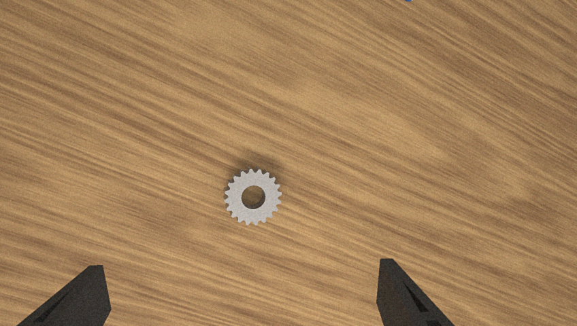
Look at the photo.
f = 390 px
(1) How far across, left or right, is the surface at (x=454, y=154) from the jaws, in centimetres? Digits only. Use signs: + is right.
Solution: +10.5
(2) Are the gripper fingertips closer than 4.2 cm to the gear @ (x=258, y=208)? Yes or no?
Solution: no
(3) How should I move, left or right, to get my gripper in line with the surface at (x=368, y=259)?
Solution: right
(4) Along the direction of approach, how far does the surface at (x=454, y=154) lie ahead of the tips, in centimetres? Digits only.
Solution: 10.1
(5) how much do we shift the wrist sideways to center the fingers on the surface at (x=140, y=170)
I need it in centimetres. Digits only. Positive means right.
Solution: -5.0
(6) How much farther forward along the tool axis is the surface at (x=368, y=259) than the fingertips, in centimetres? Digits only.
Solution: 8.1
